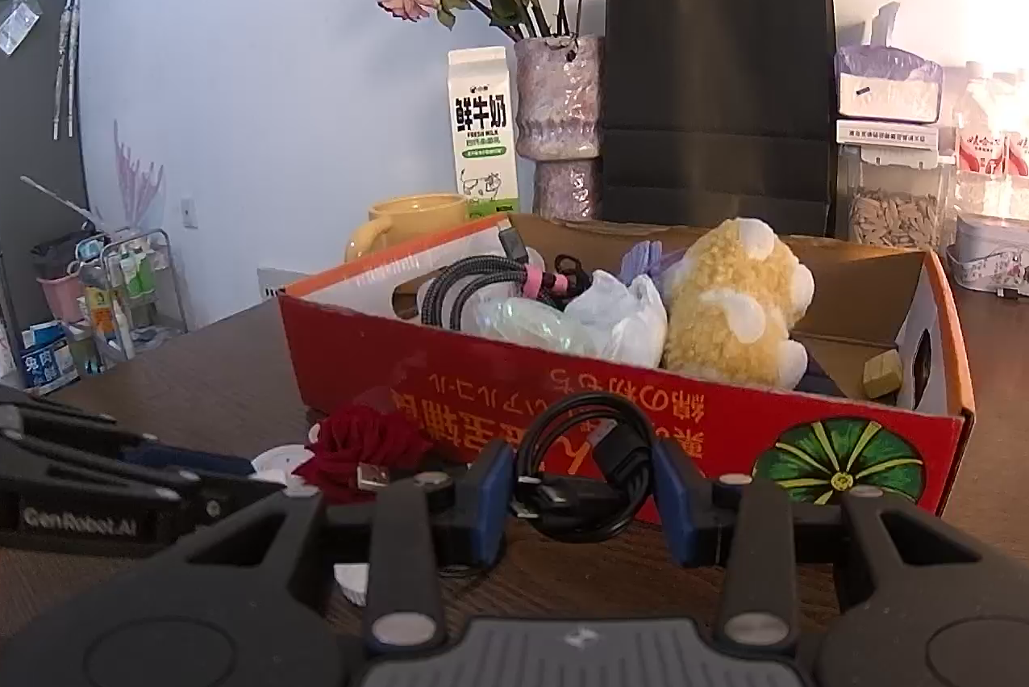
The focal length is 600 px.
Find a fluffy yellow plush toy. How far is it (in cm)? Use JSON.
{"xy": [735, 291], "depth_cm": 24.3}
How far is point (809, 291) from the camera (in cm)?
27.1
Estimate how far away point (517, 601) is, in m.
0.193
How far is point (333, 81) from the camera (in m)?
1.003
